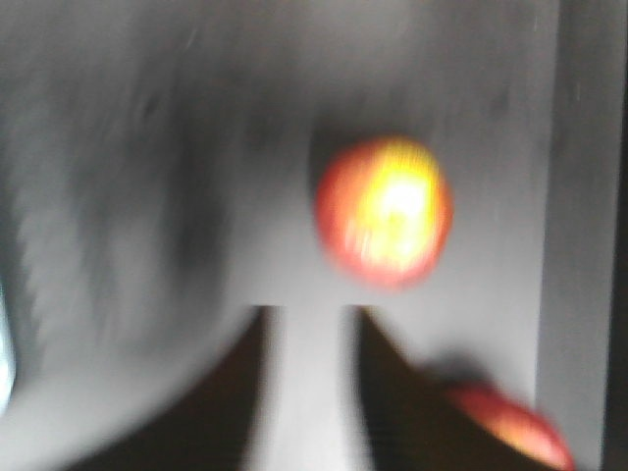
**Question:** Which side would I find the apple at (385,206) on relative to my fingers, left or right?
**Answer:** Right, I think.

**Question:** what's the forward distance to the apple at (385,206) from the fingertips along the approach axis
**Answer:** About 133 millimetres along the axis.

